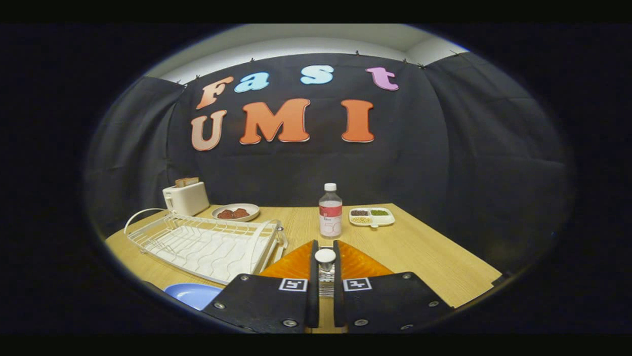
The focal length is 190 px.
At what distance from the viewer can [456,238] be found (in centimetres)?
56.7

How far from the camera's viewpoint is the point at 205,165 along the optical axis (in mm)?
738

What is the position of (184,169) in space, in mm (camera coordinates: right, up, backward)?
(-702, 91, -753)

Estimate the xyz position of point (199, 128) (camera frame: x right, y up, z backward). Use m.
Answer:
(-0.598, 0.289, -0.733)

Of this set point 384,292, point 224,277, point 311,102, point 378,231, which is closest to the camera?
point 384,292

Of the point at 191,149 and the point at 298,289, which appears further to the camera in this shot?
the point at 191,149

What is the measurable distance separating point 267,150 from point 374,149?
42.2cm

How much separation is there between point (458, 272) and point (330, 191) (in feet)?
1.173

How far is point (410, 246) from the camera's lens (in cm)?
36.6

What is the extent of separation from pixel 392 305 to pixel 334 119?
2.282 ft

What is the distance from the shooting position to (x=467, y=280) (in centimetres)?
19.2

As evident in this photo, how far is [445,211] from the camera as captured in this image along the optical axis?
65.7cm

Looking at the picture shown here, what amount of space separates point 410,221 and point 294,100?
2.062 ft

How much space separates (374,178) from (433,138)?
0.350 m

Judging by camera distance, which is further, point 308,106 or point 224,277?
point 308,106

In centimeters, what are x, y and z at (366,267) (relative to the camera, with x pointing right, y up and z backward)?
(3.0, -5.1, -9.5)

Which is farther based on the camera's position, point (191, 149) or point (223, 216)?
point (191, 149)

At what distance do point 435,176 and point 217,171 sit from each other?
969 mm

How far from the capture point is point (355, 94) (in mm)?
676

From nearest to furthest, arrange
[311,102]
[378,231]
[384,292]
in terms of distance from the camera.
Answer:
[384,292], [378,231], [311,102]

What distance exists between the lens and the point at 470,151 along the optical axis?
50.7cm

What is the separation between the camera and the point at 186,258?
0.964ft

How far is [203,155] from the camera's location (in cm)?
73.6
